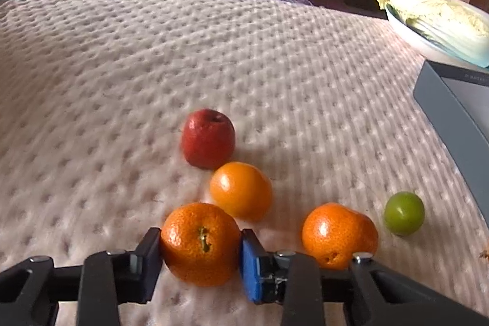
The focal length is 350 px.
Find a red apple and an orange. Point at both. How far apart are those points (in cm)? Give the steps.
Red apple: at (208, 138), depth ≈ 20.3 cm
Orange: at (201, 243), depth ≈ 13.3 cm
Gap in the image plane ≈ 4.5 cm
Depth gap = 20.3 - 13.3 = 7.0 cm
Straight-line distance = sqrt(gap in the image plane^2 + depth gap^2) = sqrt(4.5^2 + 7.0^2) = 8.3 cm
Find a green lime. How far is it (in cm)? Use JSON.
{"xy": [403, 213], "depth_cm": 17.3}
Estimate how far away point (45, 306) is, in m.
0.08
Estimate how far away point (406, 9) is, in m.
0.39
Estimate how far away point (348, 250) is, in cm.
14.7
